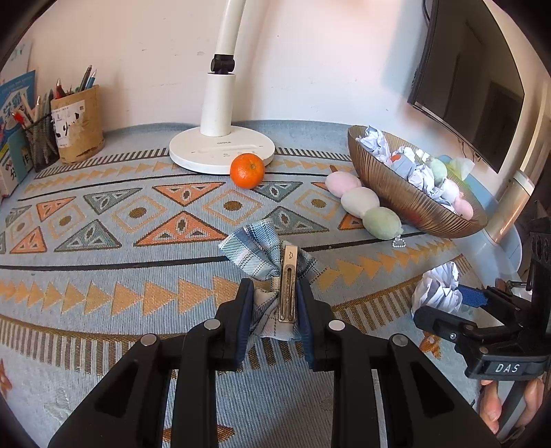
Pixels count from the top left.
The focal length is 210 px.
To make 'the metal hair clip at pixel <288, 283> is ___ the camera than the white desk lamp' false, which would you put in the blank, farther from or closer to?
Farther from
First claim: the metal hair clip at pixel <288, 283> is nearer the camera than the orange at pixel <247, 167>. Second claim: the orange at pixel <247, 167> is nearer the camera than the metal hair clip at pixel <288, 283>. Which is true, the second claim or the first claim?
The first claim
